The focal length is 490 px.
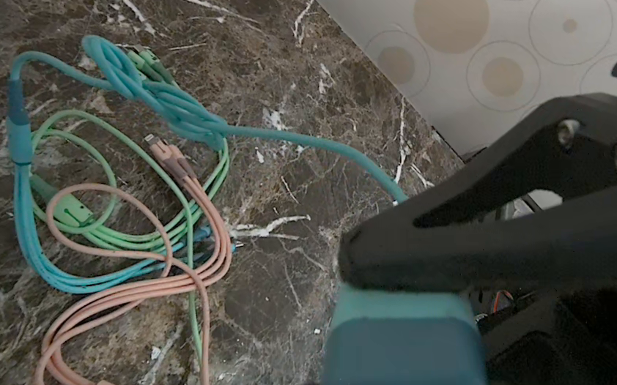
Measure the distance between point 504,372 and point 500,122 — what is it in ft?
2.009

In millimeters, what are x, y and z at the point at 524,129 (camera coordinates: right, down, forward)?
(56, -15, 119)

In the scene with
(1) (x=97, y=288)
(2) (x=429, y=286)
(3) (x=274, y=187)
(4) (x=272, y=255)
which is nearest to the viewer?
(2) (x=429, y=286)

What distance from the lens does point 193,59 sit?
0.458m

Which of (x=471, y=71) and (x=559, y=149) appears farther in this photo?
(x=471, y=71)

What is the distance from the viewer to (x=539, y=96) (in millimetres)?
641

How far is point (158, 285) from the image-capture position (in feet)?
1.146

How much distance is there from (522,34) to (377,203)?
0.305 m

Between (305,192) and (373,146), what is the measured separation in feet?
0.417

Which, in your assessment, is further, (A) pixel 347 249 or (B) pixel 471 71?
(B) pixel 471 71

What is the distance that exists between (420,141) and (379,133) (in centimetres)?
7.7

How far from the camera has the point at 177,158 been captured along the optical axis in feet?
1.285

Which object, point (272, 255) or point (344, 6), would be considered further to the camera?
point (344, 6)

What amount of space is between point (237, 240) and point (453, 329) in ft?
1.087

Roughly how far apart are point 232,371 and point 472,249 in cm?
30.2

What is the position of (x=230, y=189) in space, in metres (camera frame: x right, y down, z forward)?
(-0.059, -0.004, 0.422)

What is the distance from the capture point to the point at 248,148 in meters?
0.450

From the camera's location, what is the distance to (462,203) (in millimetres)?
110

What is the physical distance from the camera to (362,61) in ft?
2.034

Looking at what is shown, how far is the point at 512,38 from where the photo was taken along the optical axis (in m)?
0.610

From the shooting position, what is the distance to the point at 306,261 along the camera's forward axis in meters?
0.436

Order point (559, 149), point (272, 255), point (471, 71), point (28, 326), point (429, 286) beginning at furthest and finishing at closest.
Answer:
point (471, 71) → point (272, 255) → point (28, 326) → point (559, 149) → point (429, 286)

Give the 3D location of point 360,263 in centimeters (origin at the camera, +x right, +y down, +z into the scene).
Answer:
(1.1, 1.2, 9.6)
